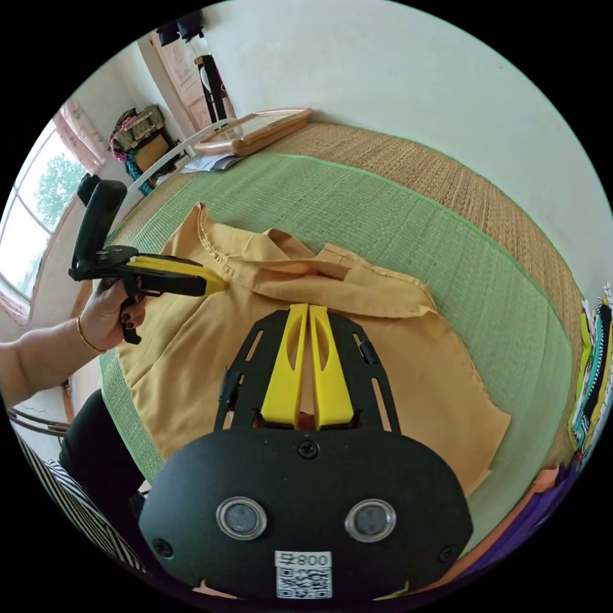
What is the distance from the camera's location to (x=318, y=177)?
34.0 cm

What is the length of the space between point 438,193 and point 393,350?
1.215 ft

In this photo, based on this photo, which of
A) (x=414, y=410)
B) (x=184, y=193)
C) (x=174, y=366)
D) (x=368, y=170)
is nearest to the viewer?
(x=414, y=410)

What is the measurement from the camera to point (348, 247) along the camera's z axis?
0.876 feet

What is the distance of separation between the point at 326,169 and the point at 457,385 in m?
0.492

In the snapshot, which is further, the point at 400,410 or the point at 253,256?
the point at 253,256

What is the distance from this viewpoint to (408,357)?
0.633 ft

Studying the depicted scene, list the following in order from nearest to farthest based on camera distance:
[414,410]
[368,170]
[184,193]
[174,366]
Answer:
[414,410]
[174,366]
[368,170]
[184,193]

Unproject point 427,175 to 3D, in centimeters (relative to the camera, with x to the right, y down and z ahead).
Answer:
(29.1, -33.1, 30.3)

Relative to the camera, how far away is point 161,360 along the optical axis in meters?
0.246

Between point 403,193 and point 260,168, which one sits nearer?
point 403,193

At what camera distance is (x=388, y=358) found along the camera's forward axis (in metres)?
0.196

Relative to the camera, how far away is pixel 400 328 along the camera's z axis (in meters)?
0.205

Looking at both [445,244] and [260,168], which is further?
[260,168]

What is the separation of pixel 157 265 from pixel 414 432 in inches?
14.58

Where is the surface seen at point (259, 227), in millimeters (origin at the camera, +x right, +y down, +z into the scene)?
(-95, -160, 314)

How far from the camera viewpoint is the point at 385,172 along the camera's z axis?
321 mm

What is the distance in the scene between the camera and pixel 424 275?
0.233m

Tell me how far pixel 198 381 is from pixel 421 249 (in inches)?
16.04

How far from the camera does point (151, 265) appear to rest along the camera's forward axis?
0.547ft

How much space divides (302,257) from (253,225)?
14.2 cm

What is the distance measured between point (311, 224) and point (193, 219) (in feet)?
0.849

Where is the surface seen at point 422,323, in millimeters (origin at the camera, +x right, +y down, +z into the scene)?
(145, 16, 201)
